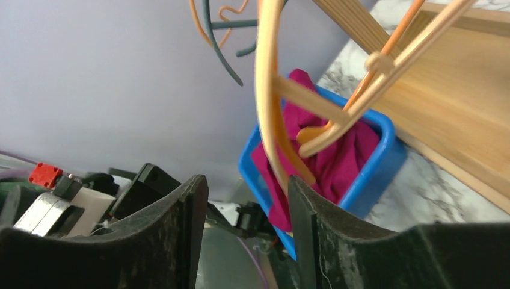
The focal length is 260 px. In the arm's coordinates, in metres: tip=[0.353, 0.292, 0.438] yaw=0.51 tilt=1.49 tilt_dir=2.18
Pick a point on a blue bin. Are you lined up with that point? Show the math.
Blue bin: pixel (387, 159)
Going straight down, the gripper lands at: (487, 256)
Offset right in the image ≈ -0.059 m
Offset up in the image ≈ 0.155 m
Image right, in the arm's axes = (cos(yaw), sin(yaw)) = (cos(0.51), sin(0.51)) = (0.873, 0.488)
Image up, in the arm's axes = (-sin(yaw), cos(yaw)) = (-0.488, 0.873)
Move = offset right × image right + offset up × image up = -0.059 × (0.873, 0.488) + 0.155 × (-0.488, 0.873) = (-0.127, 0.107) m
Target = tip + move = (0.353, 0.292) + (-0.127, 0.107) = (0.226, 0.399) m
Length of the move = √((-0.127)² + 0.107²) = 0.166 m
Lined up (within 0.02 m)? 0.166 ≥ 0.02, so no
